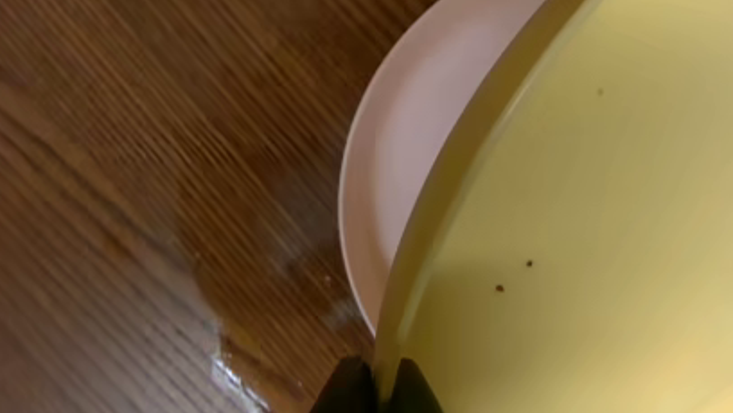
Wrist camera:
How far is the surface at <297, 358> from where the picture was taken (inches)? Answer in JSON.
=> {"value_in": 9.8}
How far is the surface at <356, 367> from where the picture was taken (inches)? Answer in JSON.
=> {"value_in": 3.5}
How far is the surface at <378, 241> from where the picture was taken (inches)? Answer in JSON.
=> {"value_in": 9.1}
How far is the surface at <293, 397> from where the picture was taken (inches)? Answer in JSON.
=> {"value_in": 9.9}
